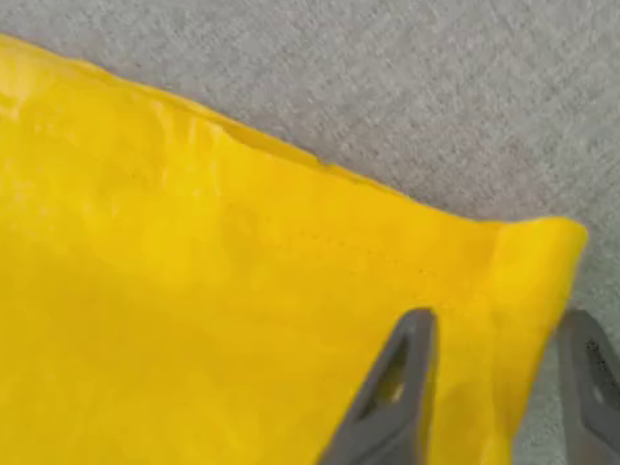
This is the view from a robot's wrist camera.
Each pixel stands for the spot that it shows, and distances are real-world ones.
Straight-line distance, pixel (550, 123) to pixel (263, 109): 2 inches.
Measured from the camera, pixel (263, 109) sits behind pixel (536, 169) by 1 inch.
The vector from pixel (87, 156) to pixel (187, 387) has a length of 2 inches.
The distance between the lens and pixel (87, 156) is 6 inches.
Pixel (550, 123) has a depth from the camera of 4 inches.
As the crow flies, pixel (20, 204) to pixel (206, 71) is 2 inches.
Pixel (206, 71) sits 6 inches from the camera.
